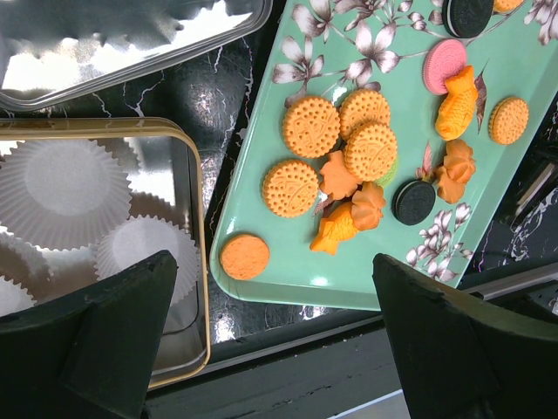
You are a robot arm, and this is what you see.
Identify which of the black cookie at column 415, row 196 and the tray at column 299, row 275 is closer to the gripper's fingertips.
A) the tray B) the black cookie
A) the tray
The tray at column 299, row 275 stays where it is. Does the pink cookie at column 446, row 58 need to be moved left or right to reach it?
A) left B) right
A) left
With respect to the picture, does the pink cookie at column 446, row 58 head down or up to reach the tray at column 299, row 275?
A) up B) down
B) down
